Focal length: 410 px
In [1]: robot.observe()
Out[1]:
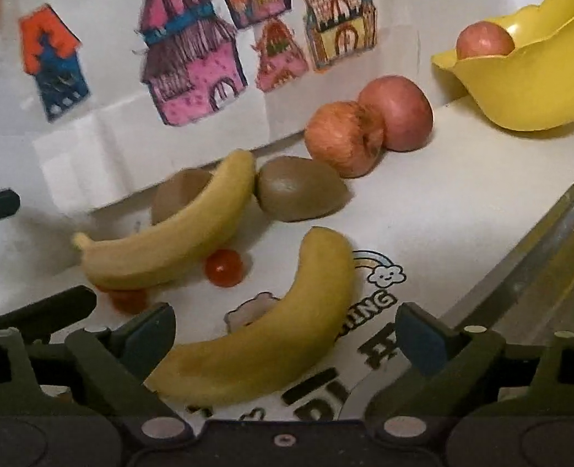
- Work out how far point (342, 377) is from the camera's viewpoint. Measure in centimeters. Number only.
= 20.4
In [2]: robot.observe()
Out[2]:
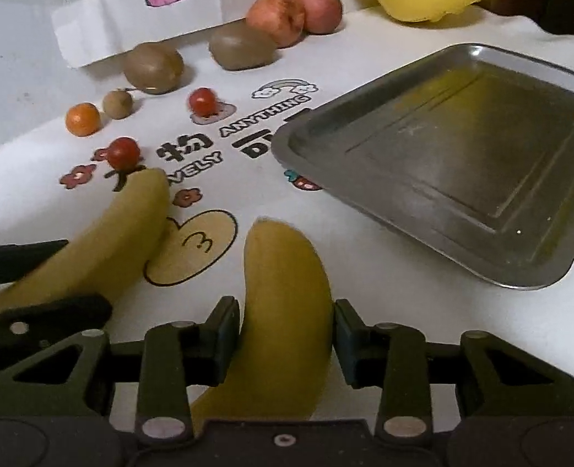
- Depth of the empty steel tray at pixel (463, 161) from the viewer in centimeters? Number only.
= 25.7
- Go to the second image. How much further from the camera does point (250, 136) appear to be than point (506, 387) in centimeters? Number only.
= 24.0
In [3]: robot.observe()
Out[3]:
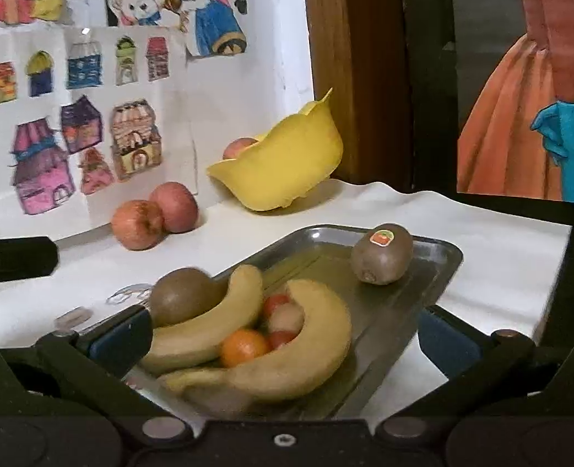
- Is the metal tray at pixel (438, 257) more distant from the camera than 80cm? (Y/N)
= N
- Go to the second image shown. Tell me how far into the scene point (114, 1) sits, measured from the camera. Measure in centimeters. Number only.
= 34.2
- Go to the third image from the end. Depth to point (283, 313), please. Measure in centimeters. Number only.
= 21.3
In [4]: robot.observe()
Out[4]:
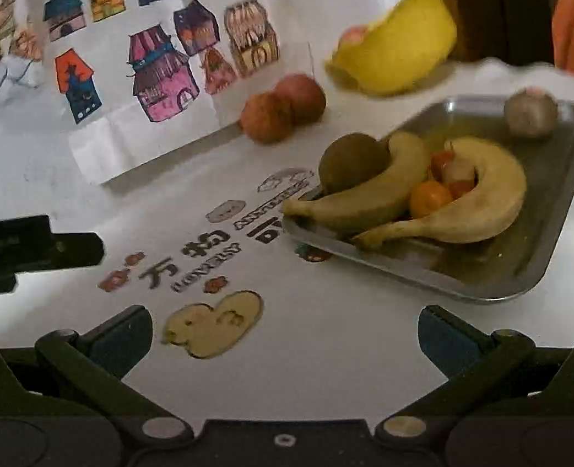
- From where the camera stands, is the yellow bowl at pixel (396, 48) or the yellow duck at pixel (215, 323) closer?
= yellow duck
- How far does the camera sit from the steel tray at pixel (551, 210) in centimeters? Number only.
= 24.5
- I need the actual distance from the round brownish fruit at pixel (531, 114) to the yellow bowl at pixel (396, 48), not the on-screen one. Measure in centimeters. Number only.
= 20.9
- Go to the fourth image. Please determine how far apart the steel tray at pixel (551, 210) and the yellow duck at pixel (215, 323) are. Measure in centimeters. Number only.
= 24.4
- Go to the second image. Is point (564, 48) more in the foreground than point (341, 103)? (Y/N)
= N
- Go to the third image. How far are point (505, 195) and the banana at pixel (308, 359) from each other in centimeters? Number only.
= 72.4
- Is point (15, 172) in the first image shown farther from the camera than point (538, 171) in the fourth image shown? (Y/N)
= N
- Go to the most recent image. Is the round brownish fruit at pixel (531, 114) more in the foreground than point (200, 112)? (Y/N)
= Y
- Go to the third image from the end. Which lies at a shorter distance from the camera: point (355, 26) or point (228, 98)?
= point (228, 98)
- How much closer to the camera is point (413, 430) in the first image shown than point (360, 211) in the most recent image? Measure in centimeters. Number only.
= 23.0
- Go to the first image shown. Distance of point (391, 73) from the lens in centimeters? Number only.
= 38.0
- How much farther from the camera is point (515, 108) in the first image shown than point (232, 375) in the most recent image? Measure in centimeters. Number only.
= 8.9
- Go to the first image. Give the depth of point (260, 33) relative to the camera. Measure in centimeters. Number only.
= 29.3
